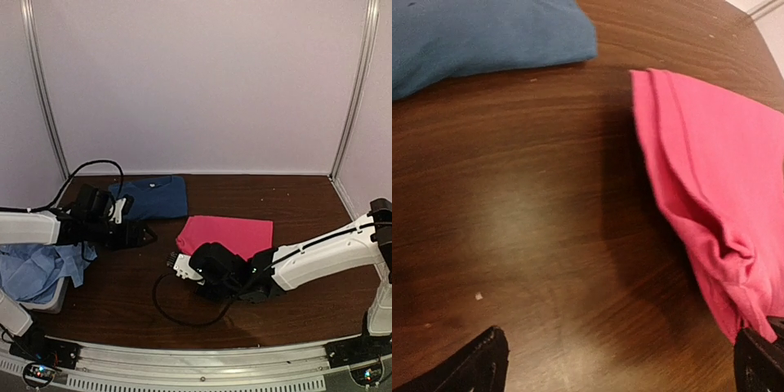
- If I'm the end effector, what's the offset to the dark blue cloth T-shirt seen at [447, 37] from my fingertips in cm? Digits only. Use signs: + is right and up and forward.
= [-11.1, 13.1, 10.0]
